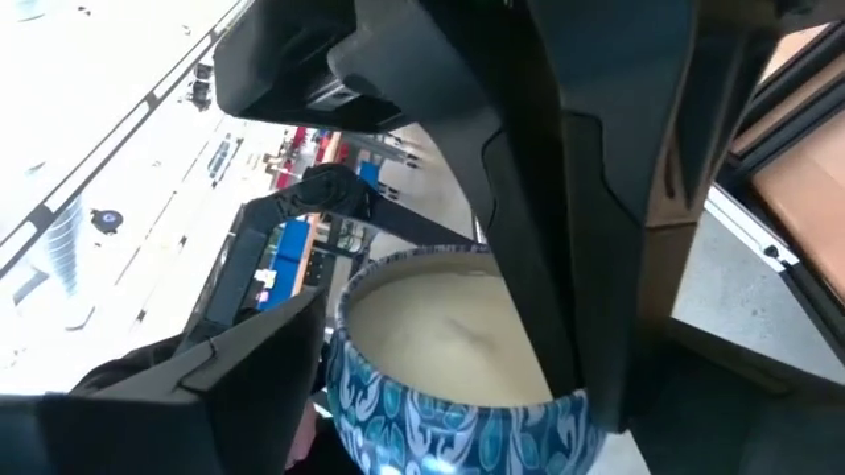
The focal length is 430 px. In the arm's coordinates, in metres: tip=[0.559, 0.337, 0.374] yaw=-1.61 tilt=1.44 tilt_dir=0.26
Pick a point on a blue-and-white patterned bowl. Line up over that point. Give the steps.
Blue-and-white patterned bowl: at (412, 433)
Where the gripper would land: (462, 308)
Error right in the image ≈ 0.007 m (measured in the arm's xy plane; from this camera angle, the point appears left of the landing spot)
Error up in the image ≈ -0.039 m
Image right, in the arm's axes = (cos(yaw), sin(yaw)) = (cos(-1.61), sin(-1.61)) = (-0.039, -0.999)
Image up, in the arm's axes = (-sin(yaw), cos(yaw)) = (0.999, -0.039)
Move = error right · image right + error up · image up = 0.007 · (-0.039, -0.999) + (-0.039) · (0.999, -0.039) = (-0.039, -0.005) m
Target = tip + move = (0.559, 0.337) + (-0.039, -0.005) = (0.520, 0.332) m
Distance to move = √((-0.039)² + (-0.005)²) = 0.039 m
Already lined up (within 0.02 m)? 0.039 ≥ 0.02, so no
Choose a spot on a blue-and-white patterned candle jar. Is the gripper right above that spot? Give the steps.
Blue-and-white patterned candle jar: at (446, 409)
Where the gripper would land: (462, 308)
Error right in the image ≈ 0.013 m (measured in the arm's xy plane; from this camera angle, the point appears left of the landing spot)
Error up in the image ≈ -0.037 m
Image right, in the arm's axes = (cos(yaw), sin(yaw)) = (cos(-1.61), sin(-1.61)) = (-0.039, -0.999)
Image up, in the arm's axes = (-sin(yaw), cos(yaw)) = (0.999, -0.039)
Move = error right · image right + error up · image up = 0.013 · (-0.039, -0.999) + (-0.037) · (0.999, -0.039) = (-0.037, -0.012) m
Target = tip + move = (0.559, 0.337) + (-0.037, -0.012) = (0.522, 0.325) m
Distance to move = √((-0.037)² + (-0.012)²) = 0.039 m
Lined up (within 0.02 m)? 0.039 ≥ 0.02, so no
